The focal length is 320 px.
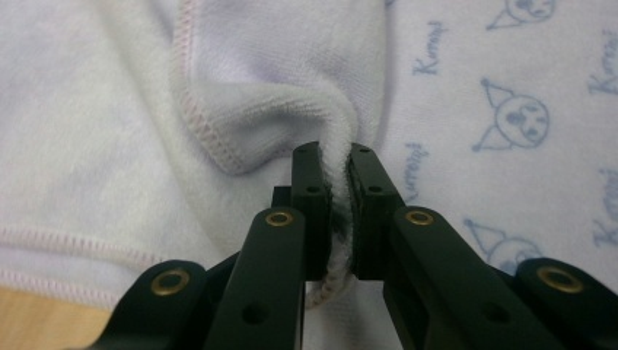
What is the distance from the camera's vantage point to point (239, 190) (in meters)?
0.116

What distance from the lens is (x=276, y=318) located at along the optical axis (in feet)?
0.164

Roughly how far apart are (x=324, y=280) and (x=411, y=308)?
27 mm

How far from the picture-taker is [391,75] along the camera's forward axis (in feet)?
0.457

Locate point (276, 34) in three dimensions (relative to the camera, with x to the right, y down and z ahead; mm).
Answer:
(-13, -54, 121)

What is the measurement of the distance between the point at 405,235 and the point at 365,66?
82 millimetres

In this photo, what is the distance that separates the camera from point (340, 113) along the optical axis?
4.34 inches

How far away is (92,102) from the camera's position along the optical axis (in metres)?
0.142

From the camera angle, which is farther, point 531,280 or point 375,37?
point 375,37

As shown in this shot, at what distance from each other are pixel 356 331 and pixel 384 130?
0.075m

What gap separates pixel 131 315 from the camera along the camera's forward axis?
53 mm

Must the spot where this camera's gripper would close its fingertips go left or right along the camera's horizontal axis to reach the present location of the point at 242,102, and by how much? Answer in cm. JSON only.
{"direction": "left", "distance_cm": 3.2}

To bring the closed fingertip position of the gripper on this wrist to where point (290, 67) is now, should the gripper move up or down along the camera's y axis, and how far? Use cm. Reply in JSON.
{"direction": "up", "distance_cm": 4.3}

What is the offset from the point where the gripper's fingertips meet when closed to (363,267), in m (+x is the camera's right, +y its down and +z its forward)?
(0.005, 0.023, -0.027)

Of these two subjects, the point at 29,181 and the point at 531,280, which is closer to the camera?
the point at 531,280

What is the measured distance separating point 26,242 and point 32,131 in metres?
0.057

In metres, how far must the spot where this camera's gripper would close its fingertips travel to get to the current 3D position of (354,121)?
0.025

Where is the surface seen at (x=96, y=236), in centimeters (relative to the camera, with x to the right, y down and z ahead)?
(-7.4, 2.2, 11.0)

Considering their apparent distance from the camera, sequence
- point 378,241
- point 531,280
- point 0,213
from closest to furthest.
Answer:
point 531,280
point 378,241
point 0,213

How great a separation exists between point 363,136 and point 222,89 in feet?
0.182

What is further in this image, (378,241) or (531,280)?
(378,241)

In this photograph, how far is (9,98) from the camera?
5.83 inches

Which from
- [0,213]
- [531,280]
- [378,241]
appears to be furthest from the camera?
[0,213]

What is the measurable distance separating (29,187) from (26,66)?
73 millimetres

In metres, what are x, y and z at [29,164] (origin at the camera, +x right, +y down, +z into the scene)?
(-0.115, -0.005, 0.129)

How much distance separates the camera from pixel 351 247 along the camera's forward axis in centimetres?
9.1

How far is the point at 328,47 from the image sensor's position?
122 millimetres
